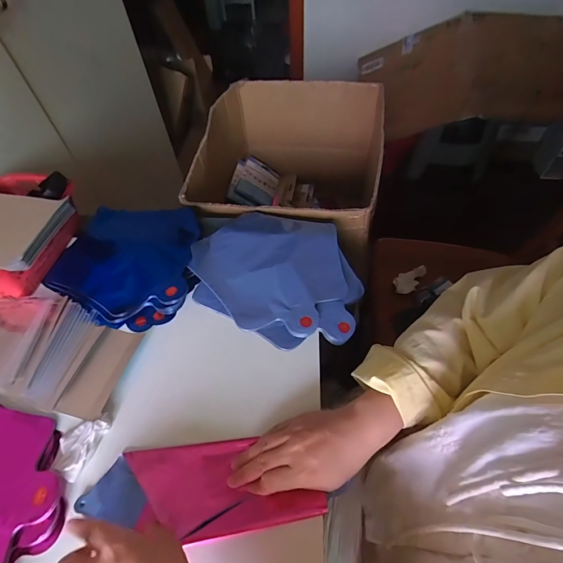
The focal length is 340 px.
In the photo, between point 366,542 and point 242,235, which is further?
point 242,235

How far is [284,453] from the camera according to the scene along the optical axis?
1.079ft

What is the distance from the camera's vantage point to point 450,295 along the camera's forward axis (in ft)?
1.385

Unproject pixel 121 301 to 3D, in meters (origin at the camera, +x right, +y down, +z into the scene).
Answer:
(-0.231, 0.029, 0.485)

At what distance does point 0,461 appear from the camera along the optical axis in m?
0.362

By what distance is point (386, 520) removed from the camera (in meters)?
0.382

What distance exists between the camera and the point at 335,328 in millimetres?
449

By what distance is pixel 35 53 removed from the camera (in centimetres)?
102.0

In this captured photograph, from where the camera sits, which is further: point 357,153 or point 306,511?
point 357,153

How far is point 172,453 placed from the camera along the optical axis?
0.366m

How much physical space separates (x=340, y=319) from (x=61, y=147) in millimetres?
694

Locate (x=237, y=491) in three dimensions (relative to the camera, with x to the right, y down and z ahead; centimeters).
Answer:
(-4.5, 21.4, 34.4)

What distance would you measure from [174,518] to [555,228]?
107.8 cm

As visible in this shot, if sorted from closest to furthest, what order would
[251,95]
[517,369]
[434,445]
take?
[517,369], [434,445], [251,95]

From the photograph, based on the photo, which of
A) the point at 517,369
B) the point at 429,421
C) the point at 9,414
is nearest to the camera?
the point at 517,369

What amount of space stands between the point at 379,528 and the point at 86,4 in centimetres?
134.8

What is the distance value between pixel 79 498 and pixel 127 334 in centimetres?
18.7

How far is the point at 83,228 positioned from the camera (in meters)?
0.590

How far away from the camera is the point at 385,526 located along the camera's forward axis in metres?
0.385

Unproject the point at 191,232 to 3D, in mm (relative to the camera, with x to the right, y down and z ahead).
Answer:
(-153, -84, 571)

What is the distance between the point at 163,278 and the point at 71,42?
3.270 ft

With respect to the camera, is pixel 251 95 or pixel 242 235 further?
pixel 251 95

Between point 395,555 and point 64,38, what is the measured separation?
1.428 m
